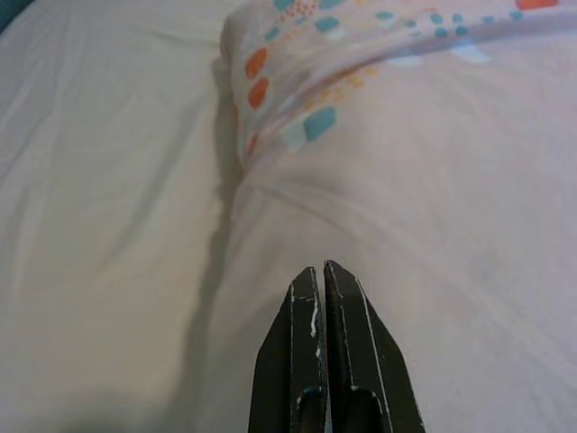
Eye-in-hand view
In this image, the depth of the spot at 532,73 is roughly 197 mm.
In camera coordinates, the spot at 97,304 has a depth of 264 mm.
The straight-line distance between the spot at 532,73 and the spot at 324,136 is 119 mm.
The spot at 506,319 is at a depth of 129 mm.
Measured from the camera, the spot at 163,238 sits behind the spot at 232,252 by 113 mm.
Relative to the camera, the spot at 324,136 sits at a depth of 197 mm.
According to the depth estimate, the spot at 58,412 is 216 mm from the camera.
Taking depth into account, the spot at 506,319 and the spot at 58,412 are 246 mm apart.
